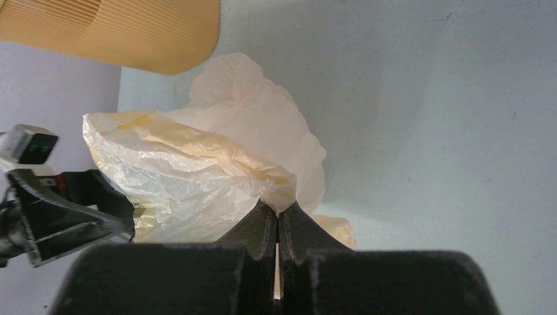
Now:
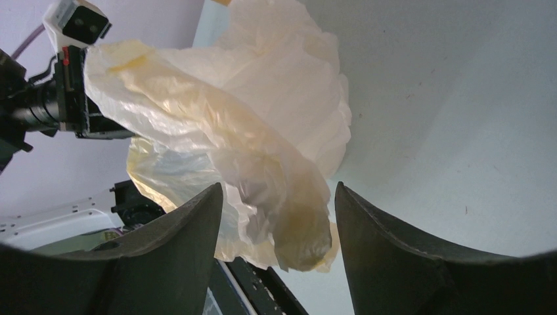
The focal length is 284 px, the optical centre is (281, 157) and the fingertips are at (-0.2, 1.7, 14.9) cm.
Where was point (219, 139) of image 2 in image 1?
[233, 169]
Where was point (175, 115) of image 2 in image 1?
[195, 155]
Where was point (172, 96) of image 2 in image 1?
[193, 141]
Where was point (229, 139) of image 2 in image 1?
[242, 167]
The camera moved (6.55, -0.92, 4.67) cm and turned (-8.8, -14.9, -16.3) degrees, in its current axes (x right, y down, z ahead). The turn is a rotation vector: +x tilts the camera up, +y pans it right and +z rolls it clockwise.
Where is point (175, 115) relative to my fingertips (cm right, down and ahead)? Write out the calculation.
Match in image 1: (195, 155)
Lens distortion: small
With the camera's turn undone = (195, 155) rotated by (8.8, 14.9, 16.3) degrees = (280, 99)
Parallax in x = 280 - 175 = 105 px
Pixels from centre = 280 - 281 = -1 px
Depth = (focal length * move right - pixels from centre * move ahead) / parallax = (284 * 6.55 - (-1) * 4.67) / 105 = (1860.2 - (-4.67)) / 105 = 1864.87 / 105 = 17.8 cm
Right of the camera = (x - centre x) * depth / focal length = (175 - 281) * 17.8 / 284 = -6.6 cm
Down from the camera = (y - centre y) * depth / focal length = (115 - 157) * 17.8 / 284 = -2.6 cm
From the fingertips = (right, down, depth) - fingertips = (-6.6, -2.6, 17.8) - (-0.2, 1.7, 14.9) = (-6.4, -4.3, 2.9) cm
Between the fingers? no
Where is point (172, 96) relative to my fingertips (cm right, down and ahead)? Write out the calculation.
Match in image 1: (193, 141)
Lens distortion: small
With the camera's turn undone = (193, 141) rotated by (8.8, 14.9, 16.3) degrees = (281, 85)
Parallax in x = 281 - 172 = 109 px
Pixels from centre = 281 - 281 = 0 px
Depth = (focal length * move right - pixels from centre * move ahead) / parallax = (284 * 6.55 - 0 * 4.67) / 109 = (1860.2 - 0) / 109 = 1860.2 / 109 = 17.1 cm
Right of the camera = (x - centre x) * depth / focal length = (172 - 281) * 17.1 / 284 = -6.6 cm
Down from the camera = (y - centre y) * depth / focal length = (96 - 157) * 17.1 / 284 = -3.7 cm
From the fingertips = (right, down, depth) - fingertips = (-6.6, -3.7, 17.1) - (-0.2, 1.7, 14.9) = (-6.4, -5.4, 2.2) cm
Between the fingers? no
